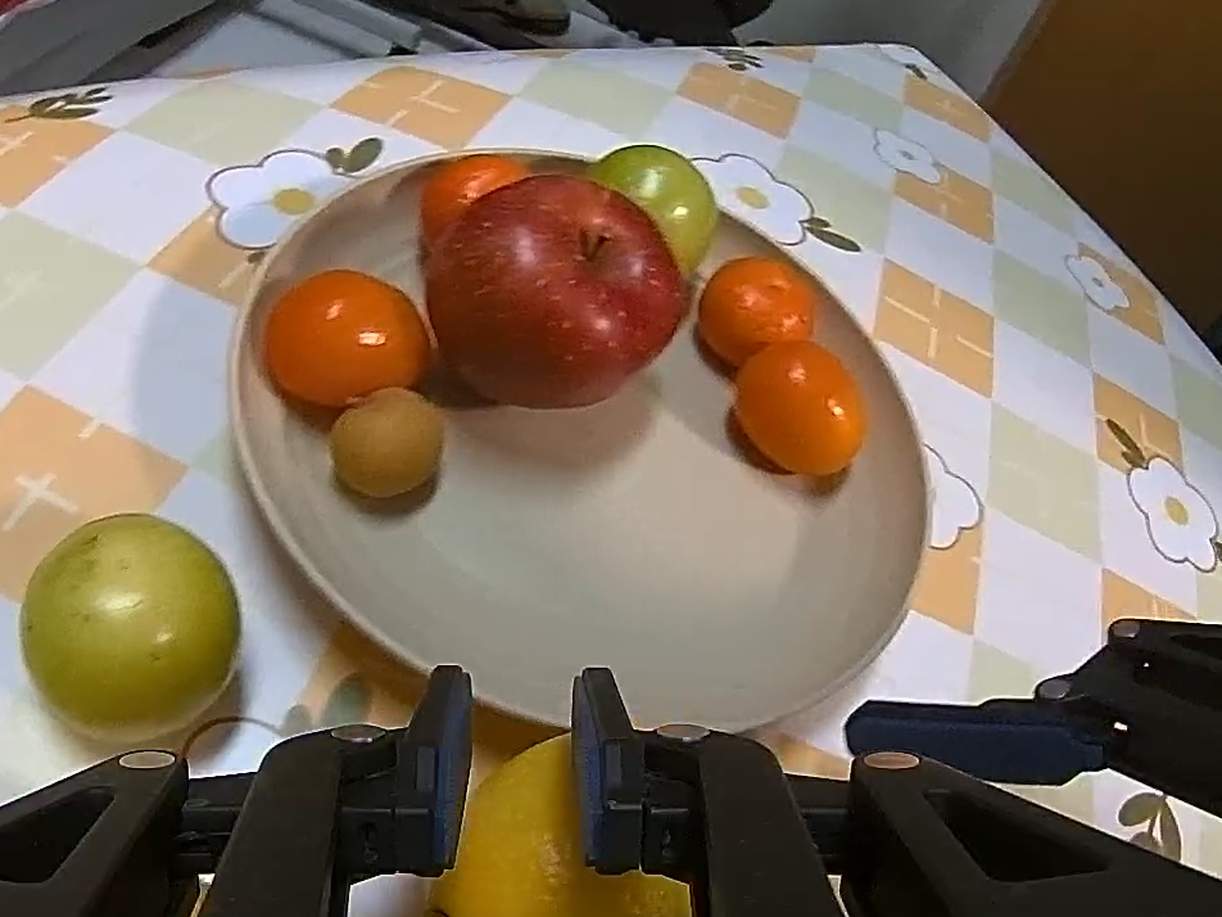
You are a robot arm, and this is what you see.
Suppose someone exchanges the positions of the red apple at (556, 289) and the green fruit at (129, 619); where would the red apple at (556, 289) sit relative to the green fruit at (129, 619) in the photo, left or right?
left
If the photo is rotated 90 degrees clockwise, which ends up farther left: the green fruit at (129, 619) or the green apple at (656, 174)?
the green fruit
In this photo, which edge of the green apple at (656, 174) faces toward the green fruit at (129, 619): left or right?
left
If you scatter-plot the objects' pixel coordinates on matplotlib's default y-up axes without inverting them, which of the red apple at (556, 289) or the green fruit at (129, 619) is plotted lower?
the red apple
